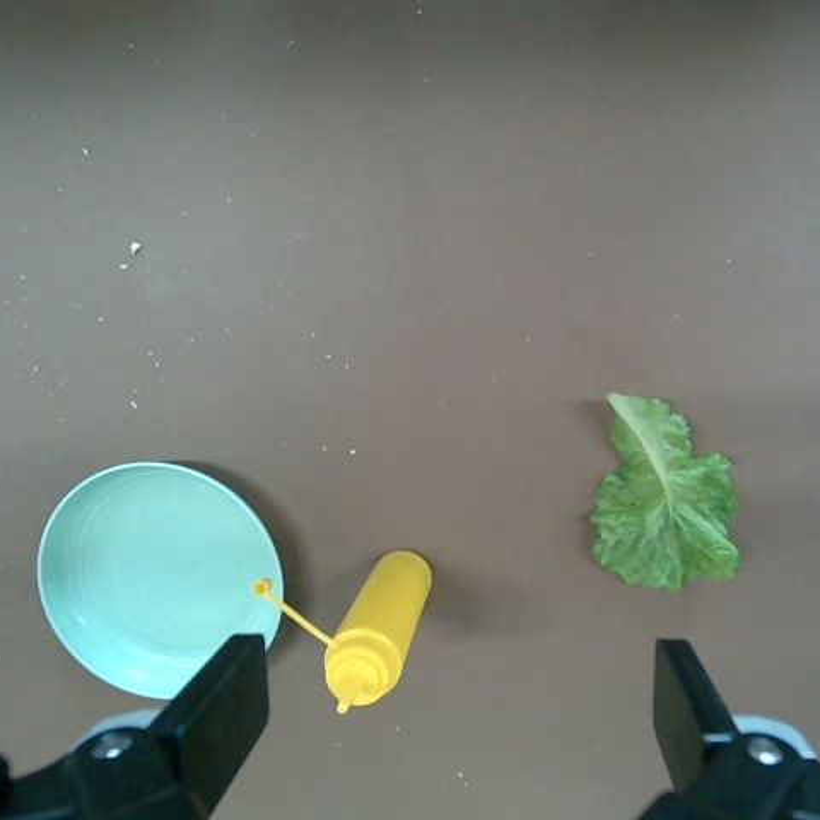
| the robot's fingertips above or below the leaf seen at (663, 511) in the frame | below |
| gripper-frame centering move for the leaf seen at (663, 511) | 13.1 cm to the right and 5.4 cm down |
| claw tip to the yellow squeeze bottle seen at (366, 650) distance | 25.3 cm |
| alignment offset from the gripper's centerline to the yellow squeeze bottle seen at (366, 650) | 7.3 cm to the left and 10.7 cm down |
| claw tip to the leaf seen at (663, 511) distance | 36.3 cm |
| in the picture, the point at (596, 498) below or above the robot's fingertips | above |
